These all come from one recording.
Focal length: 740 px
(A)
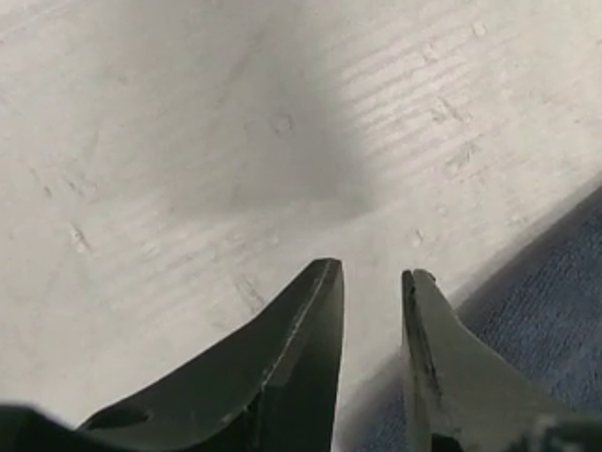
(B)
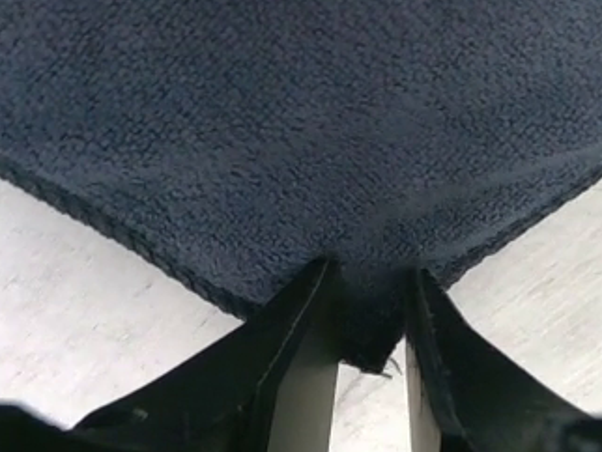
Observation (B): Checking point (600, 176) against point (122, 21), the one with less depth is point (122, 21).
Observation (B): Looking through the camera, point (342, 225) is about 0.14 metres away.
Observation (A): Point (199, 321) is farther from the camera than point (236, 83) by 0.03 metres.
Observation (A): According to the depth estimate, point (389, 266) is 0.18 metres from the camera.
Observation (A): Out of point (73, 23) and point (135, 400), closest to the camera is point (135, 400).
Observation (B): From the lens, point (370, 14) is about 0.11 metres away.
